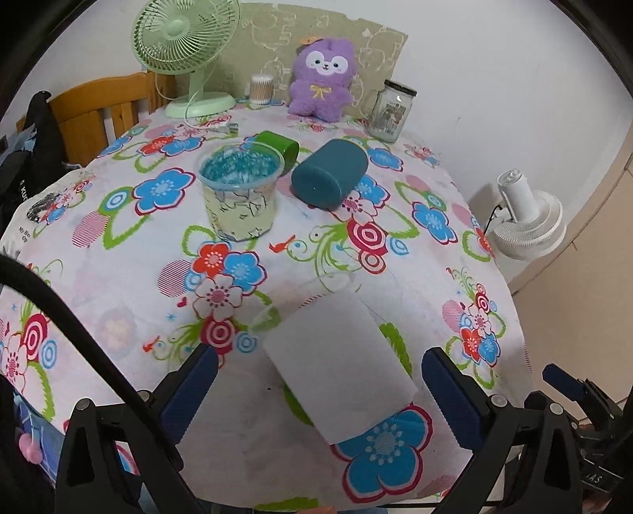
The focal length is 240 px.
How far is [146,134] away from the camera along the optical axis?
315 mm

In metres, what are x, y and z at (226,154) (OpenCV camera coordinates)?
(-0.088, -0.116, 0.197)

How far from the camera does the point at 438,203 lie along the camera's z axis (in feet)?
1.180

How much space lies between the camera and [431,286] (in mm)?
245

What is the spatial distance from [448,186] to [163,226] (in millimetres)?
486

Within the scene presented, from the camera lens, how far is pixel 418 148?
51.4 cm

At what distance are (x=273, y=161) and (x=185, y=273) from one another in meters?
0.126

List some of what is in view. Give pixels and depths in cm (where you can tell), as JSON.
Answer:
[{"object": "teal cylinder", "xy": [330, 174], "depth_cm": 23.5}, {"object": "green fan", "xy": [186, 51]}, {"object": "frosted white plastic cup", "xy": [336, 363]}, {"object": "patterned clear cup", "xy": [239, 194]}, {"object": "green cup", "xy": [279, 144]}]

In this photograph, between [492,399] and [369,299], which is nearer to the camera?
[492,399]

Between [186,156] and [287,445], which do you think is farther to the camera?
[186,156]

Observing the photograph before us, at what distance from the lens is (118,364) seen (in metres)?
0.129

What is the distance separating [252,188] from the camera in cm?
17.0

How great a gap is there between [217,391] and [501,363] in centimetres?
28.7

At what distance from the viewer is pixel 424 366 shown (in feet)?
0.342

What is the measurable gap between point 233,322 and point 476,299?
10.64 inches

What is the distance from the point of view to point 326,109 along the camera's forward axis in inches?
17.31

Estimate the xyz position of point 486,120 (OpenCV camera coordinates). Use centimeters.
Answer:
(50.1, -46.7, 48.2)
